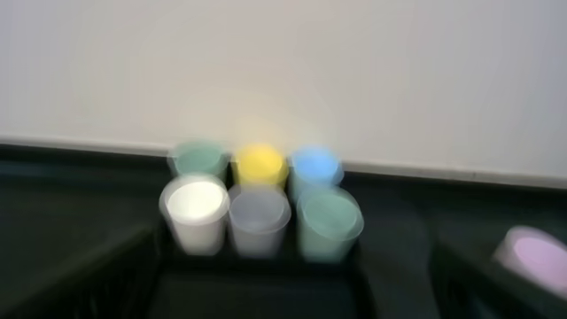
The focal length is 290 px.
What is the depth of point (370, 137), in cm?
45.0
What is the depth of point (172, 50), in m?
0.377
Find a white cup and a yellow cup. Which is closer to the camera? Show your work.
White cup: pixel (193, 200), depth ≈ 37.1 cm
Yellow cup: pixel (260, 164), depth ≈ 42.2 cm
Compare the depths: 37.1 < 42.2
Closer: white cup
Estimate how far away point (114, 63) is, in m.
0.392
